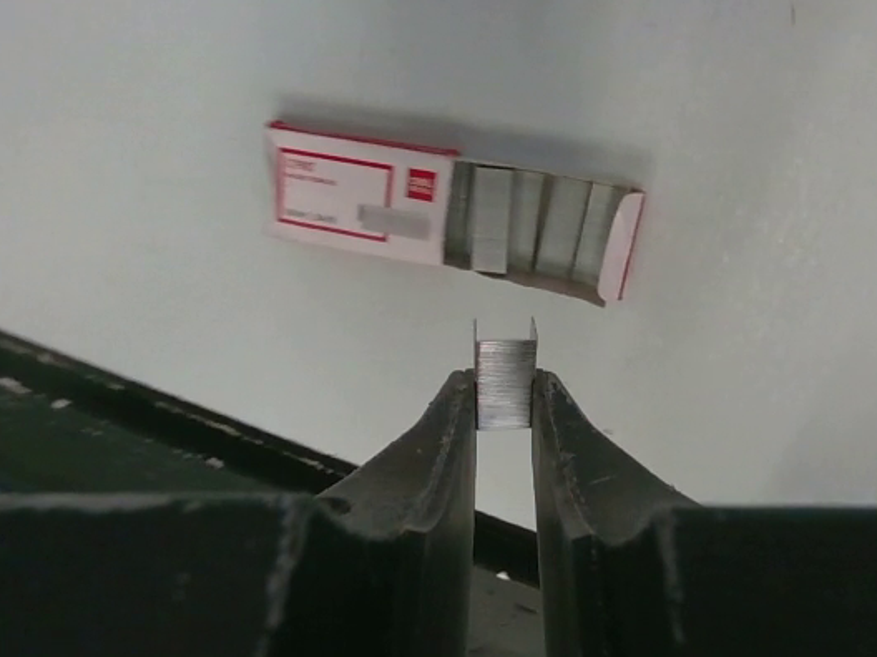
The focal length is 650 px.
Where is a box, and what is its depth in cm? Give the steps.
Position in the image: (421, 204)
Edges: (273, 174), (631, 249)
Size in the image = sqrt((631 - 273)^2 + (249 - 174)^2) = 366 px
Actual size: about 12.5 cm
Distance from the camera = focal length * actual size / size in the image = 650 * 12.5 / 366 = 22.2 cm
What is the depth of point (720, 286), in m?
0.219
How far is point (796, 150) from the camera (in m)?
0.201
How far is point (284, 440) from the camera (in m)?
0.274
